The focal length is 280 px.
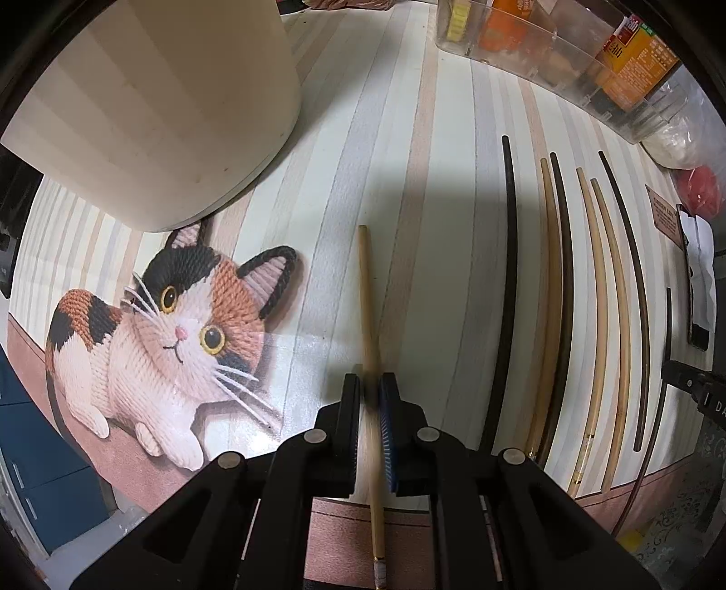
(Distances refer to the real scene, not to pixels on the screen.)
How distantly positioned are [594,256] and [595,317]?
4.0 cm

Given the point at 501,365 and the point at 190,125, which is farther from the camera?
the point at 501,365

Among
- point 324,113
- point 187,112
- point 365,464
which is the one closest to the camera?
point 187,112

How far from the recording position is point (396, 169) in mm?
138

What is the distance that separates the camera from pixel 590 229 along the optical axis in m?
0.134

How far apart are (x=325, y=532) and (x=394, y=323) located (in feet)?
0.405

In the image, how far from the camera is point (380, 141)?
14.0cm

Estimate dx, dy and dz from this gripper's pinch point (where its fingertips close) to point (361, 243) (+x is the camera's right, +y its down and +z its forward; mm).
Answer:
(-1, -66, 2)

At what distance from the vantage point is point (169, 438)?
4.80 inches

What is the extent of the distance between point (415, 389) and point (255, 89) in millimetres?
159

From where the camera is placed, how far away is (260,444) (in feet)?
0.404

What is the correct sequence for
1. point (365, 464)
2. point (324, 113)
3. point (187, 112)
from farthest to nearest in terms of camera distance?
point (324, 113) → point (365, 464) → point (187, 112)

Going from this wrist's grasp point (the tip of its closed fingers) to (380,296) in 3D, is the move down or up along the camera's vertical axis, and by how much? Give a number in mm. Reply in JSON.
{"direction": "up", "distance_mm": 40}

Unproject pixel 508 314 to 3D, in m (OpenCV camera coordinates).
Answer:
(0.074, 0.003, 0.129)

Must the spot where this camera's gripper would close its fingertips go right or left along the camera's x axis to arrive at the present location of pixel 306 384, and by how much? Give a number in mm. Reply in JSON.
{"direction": "left", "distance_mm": 28}

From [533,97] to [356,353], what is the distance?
9.57 inches

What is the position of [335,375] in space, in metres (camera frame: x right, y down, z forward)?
(-0.014, 0.032, 0.127)

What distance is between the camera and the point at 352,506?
0.119 m

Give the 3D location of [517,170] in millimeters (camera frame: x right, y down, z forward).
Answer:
(95, -85, 139)

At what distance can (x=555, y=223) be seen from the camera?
0.135m

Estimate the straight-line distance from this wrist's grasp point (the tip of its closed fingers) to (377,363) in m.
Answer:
0.011

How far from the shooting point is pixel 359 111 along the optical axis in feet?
0.467

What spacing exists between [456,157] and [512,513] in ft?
0.546

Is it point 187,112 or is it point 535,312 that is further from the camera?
point 535,312

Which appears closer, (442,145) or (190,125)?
(190,125)

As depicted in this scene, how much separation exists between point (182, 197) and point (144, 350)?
0.093 metres

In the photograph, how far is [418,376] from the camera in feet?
0.416
